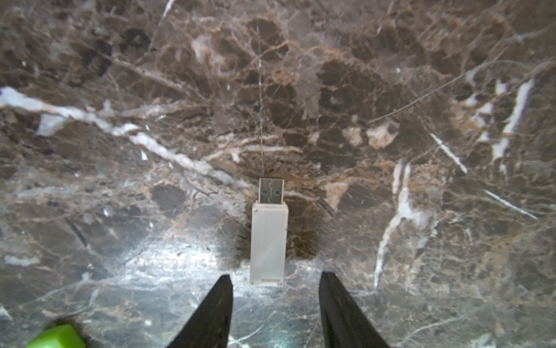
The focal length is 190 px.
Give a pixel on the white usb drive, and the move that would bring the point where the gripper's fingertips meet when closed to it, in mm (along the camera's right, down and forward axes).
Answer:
(268, 241), offset (-5, -19, 2)

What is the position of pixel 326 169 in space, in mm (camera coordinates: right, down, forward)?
(26, -2, 100)

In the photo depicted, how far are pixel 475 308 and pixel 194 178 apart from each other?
7.38 inches

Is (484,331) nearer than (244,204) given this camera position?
No

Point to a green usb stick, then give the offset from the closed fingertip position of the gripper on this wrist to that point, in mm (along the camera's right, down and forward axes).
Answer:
(57, 337), offset (-114, 28, 5)

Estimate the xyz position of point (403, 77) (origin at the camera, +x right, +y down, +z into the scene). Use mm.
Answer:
(61, -43, 94)

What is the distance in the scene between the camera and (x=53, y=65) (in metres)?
0.083

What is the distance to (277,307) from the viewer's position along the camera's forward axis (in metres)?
0.114

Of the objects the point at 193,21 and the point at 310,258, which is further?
the point at 310,258

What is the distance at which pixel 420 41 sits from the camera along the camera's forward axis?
0.301ft

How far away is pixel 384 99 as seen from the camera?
96 mm

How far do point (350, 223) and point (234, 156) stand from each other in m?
0.071

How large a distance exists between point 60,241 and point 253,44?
131 mm

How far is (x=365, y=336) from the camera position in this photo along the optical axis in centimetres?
5.8

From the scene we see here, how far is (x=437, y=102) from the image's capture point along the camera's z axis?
9.8 centimetres

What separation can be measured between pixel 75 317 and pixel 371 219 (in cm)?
17.0

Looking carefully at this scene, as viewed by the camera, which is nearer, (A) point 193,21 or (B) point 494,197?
(A) point 193,21

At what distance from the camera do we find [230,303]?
91 mm

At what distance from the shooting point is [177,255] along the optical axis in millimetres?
104
